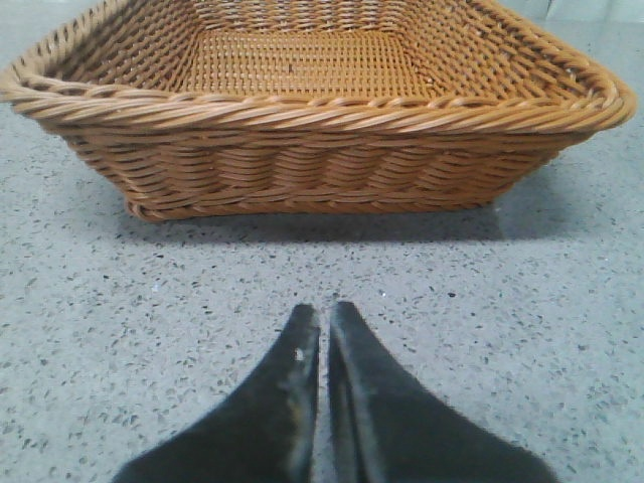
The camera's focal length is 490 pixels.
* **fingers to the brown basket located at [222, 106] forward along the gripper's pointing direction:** 6.9 cm.
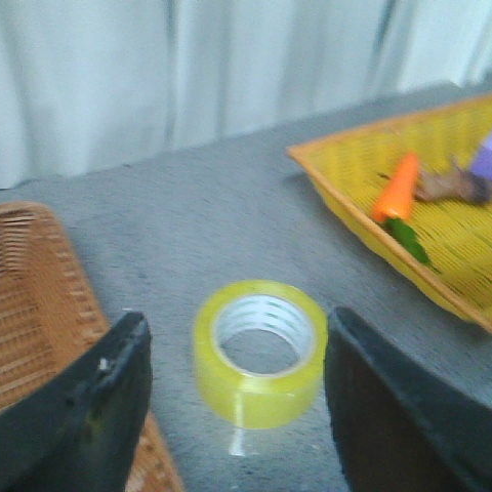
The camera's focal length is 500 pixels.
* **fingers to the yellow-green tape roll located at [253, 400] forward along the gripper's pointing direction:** 20.2 cm.
